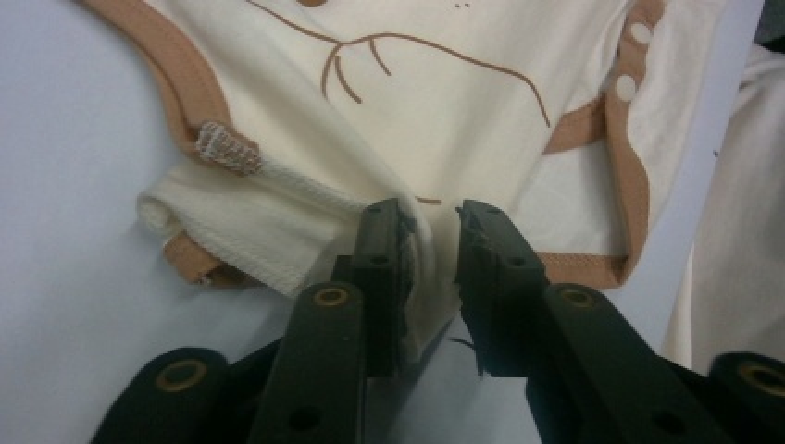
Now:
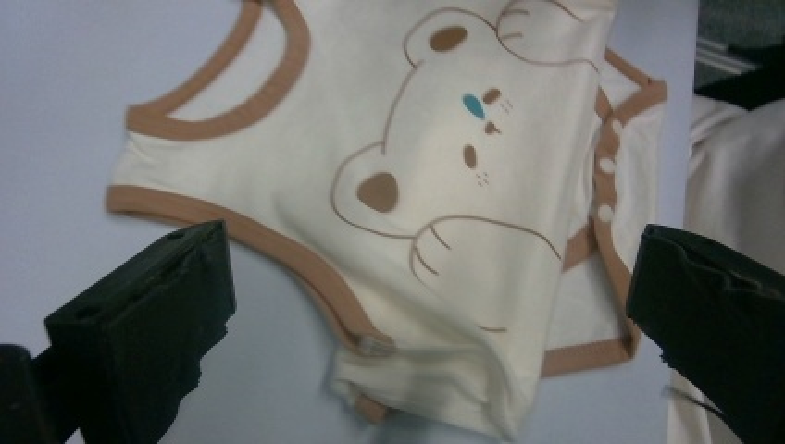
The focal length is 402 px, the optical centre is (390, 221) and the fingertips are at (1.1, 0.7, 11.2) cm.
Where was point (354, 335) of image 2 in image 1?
[195, 129]
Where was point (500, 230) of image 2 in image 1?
[471, 68]
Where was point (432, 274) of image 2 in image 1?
[350, 99]
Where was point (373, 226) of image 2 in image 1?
[279, 10]
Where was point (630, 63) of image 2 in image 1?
out of view
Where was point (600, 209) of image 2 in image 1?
[620, 81]
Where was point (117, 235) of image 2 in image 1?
out of view
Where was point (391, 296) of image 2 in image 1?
[276, 105]
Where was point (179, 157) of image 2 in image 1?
out of view
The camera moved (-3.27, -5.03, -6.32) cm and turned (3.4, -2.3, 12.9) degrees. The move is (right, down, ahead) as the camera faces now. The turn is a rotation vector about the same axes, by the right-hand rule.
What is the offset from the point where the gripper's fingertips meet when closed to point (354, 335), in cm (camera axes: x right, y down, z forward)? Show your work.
Same point in image 1: (195, 129)
Lens distortion: small
Corrected for the turn = (195, 129) rotated by (-3.4, 2.3, -12.9) degrees = (204, 198)
Disparity in x = 204 - 354 = -150 px
Pixels from centre = 204 - 390 = -186 px
Depth = (focal length * move right - pixels from centre * move ahead) / disparity = (402 * (-3.27) - (-186) * (-6.32)) / (-150) = (-1314.54 - 1175.52) / (-150) = -2490.06 / (-150) = 16.6 cm
Right of the camera = (x - centre x) * depth / focal length = (354 - 390) * 16.6 / 402 = -1.5 cm
Down from the camera = (y - centre y) * depth / focal length = (335 - 221) * 16.6 / 402 = 4.7 cm
Offset = (right, down, depth) - fingertips = (-1.5, 4.7, 16.6) - (1.1, 0.7, 11.2) = (-2.6, 4.0, 5.4) cm
Between the fingers? no
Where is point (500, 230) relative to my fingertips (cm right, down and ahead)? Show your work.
Same point in image 1: (471, 68)
Lens distortion: small
Corrected for the turn = (471, 68) rotated by (-3.4, 2.3, -12.9) degrees = (453, 78)
Disparity in y = 78 - 230 = -152 px
Pixels from centre = 78 - 221 = -143 px
Depth = (focal length * move down - pixels from centre * move ahead) / disparity = (402 * (-5.03) - (-143) * (-6.32)) / (-152) = (-2022.06 - 903.76) / (-152) = -2925.82 / (-152) = 19.2 cm
Right of the camera = (x - centre x) * depth / focal length = (500 - 390) * 19.2 / 402 = 5.3 cm
Down from the camera = (y - centre y) * depth / focal length = (230 - 221) * 19.2 / 402 = 0.4 cm
Offset = (right, down, depth) - fingertips = (5.3, 0.4, 19.2) - (1.1, 0.7, 11.2) = (4.2, -0.3, 8.0) cm
Between the fingers? no
